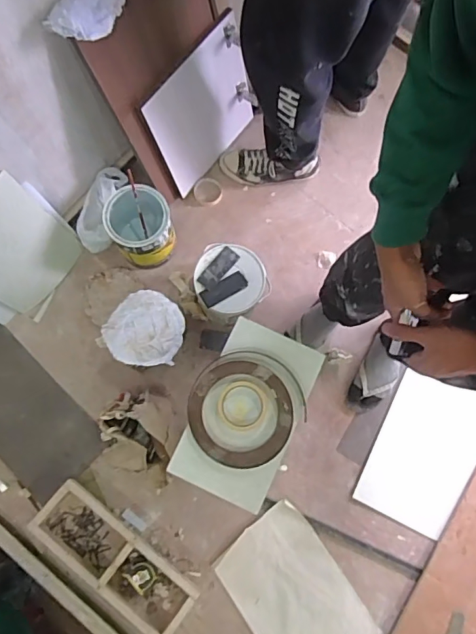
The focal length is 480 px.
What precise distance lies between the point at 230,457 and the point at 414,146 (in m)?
0.684

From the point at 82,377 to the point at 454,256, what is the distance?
3.348 feet

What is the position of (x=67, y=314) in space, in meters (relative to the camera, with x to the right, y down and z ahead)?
(-0.481, -0.007, 1.347)

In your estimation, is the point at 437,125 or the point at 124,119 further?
the point at 124,119

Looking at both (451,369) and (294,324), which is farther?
(294,324)

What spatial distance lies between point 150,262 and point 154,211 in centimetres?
14.1

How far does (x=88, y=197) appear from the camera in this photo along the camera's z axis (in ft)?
4.347

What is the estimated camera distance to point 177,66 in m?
1.119

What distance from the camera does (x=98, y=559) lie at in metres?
1.193

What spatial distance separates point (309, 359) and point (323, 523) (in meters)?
0.535

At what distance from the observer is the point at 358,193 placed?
144.3 centimetres

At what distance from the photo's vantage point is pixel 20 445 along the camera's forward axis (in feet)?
4.166

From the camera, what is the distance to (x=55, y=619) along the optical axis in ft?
4.769

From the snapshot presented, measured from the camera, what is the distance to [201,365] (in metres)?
1.334

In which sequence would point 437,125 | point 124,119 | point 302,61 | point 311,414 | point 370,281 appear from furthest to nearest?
point 311,414
point 124,119
point 302,61
point 370,281
point 437,125

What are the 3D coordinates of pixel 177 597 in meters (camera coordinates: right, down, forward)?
(-0.151, 0.703, 1.202)

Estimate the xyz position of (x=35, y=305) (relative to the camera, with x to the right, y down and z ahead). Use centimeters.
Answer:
(-56.8, -3.1, 134.4)

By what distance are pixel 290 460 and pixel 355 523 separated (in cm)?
23.5

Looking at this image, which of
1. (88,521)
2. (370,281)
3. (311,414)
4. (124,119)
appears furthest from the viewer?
(311,414)

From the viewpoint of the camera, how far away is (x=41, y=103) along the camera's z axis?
1022 millimetres

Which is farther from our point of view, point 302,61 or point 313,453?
point 313,453

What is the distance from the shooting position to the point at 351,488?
1.288 meters

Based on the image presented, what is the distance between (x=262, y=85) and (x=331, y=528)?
3.686ft
